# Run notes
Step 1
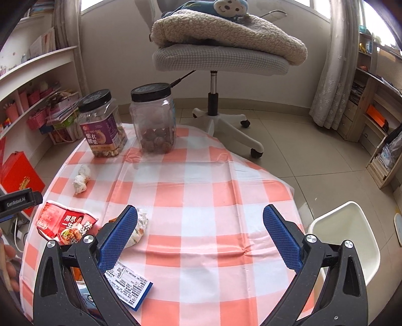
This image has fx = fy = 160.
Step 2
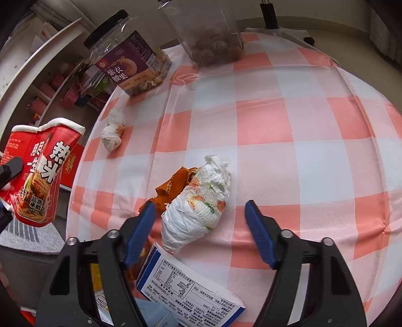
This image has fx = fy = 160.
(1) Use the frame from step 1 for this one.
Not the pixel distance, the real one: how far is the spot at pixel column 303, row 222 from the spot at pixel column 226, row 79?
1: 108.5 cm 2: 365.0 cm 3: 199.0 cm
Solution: 1
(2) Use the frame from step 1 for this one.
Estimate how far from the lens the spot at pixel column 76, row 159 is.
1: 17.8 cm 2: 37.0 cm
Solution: 2
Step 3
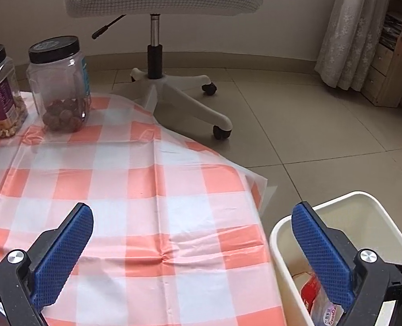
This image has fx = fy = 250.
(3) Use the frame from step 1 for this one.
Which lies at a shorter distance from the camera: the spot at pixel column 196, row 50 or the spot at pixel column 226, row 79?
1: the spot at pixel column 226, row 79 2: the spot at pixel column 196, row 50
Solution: 2
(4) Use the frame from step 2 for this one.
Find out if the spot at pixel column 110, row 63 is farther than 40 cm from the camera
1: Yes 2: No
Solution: 2
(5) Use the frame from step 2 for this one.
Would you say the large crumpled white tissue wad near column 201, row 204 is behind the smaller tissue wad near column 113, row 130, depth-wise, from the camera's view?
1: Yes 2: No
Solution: 2
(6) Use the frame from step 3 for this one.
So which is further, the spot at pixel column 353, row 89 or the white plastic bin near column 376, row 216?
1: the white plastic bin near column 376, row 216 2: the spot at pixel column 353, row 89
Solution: 2
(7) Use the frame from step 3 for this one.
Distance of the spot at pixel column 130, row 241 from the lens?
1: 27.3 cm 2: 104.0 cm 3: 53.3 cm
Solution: 1
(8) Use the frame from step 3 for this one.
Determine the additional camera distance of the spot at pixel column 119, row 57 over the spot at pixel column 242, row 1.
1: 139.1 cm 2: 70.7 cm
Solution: 2
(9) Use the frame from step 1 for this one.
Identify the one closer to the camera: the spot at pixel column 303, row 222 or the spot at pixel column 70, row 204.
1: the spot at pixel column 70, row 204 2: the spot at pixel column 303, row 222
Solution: 1
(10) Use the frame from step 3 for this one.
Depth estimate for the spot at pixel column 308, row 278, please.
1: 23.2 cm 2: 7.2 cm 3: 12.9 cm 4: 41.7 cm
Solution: 4
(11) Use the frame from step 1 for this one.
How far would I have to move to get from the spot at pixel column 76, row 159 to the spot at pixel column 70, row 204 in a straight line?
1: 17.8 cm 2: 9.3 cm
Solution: 1
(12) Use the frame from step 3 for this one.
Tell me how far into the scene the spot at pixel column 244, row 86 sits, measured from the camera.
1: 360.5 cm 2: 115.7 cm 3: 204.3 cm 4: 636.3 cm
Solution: 2
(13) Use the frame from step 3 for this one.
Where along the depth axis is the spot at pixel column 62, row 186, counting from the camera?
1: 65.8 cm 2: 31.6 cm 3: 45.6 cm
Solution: 2
